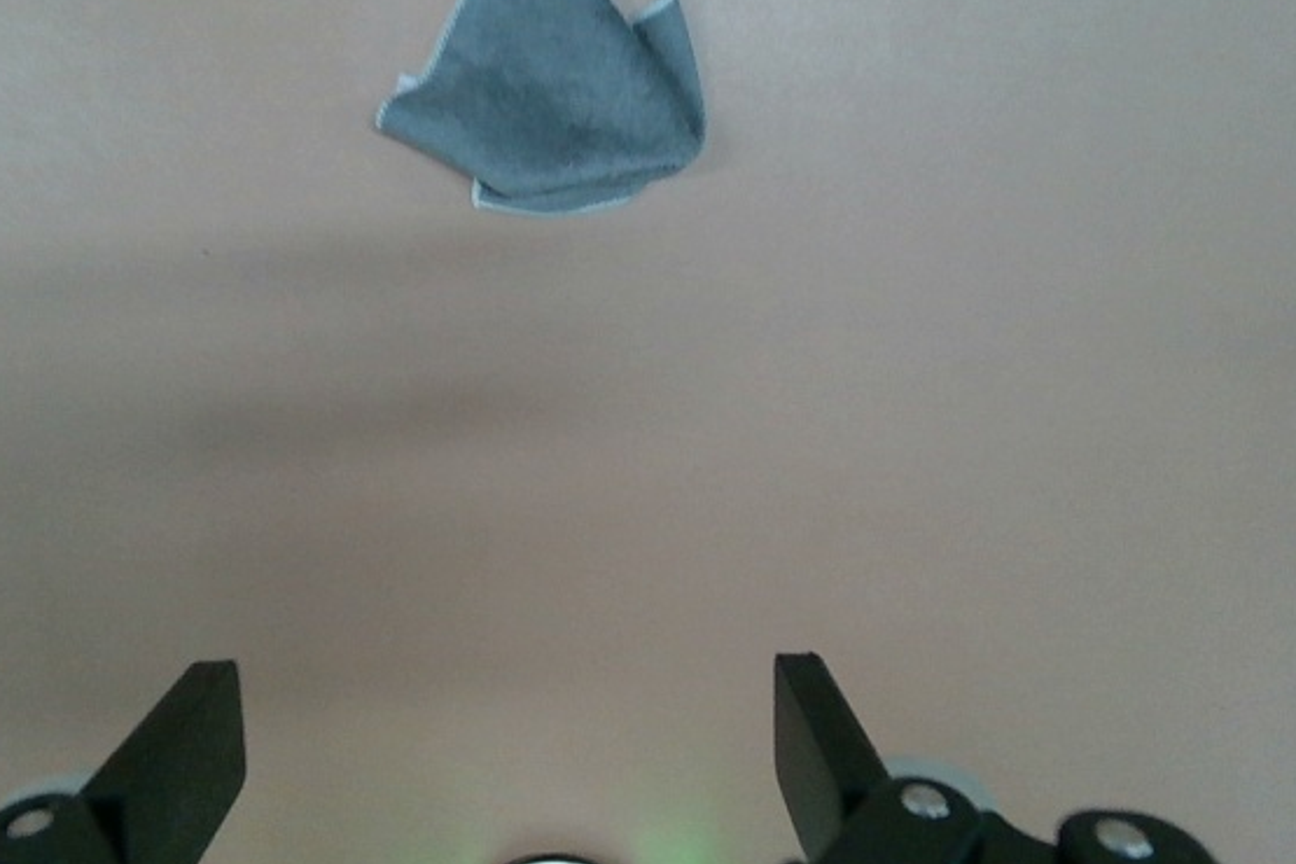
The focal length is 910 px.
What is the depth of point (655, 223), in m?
0.588
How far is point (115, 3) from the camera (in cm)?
55.7
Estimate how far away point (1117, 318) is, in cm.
59.7
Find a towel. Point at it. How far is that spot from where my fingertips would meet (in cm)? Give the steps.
Where the fingertips would meet: at (513, 668), depth ≈ 16.4 cm
Towel: at (561, 78), depth ≈ 56.2 cm
Forward = object depth − fingertip depth = 56.2 − 16.4 = 39.8 cm
Right of the fingertips ≈ 0.4 cm
Down from the fingertips ≈ -22.3 cm
Straight-line distance = √(forward² + right² + down²) = √(39.8² + 0.4² + (-22.3)²) = 45.6 cm
